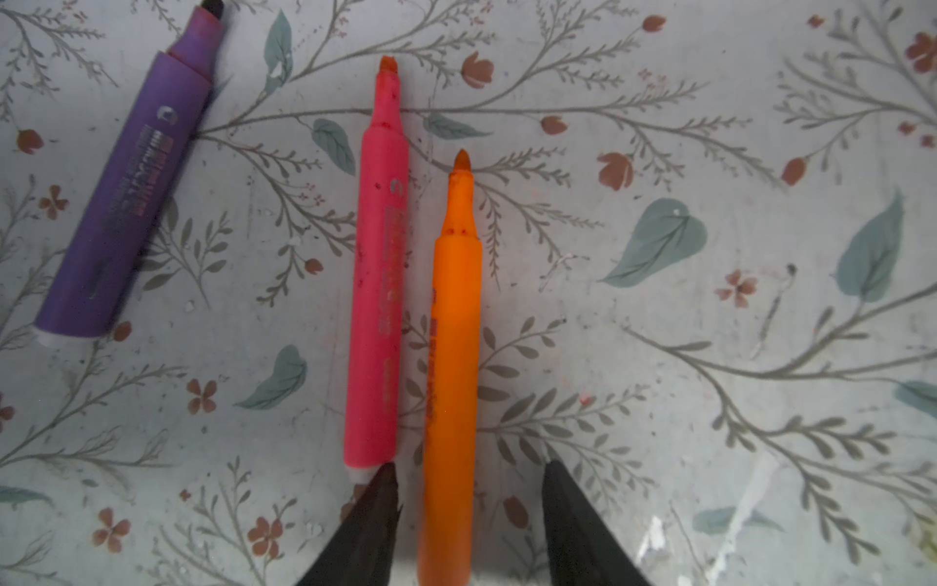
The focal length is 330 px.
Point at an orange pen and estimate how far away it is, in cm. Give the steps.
Position in the image: (454, 380)
Opposite edges: (428, 367), (478, 369)
Size in the image = √((478 − 428)² + (369 − 367)²) = 50 px
Real size ≈ 1.4 cm
Depth = focal length × real size / size in the image = 330 × 1.4 / 50 = 9.2 cm
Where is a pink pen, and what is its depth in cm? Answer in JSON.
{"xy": [377, 304], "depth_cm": 9.7}
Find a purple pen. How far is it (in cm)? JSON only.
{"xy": [121, 203], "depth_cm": 10.9}
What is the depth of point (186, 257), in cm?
11.8
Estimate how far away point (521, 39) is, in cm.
11.0
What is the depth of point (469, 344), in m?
0.095
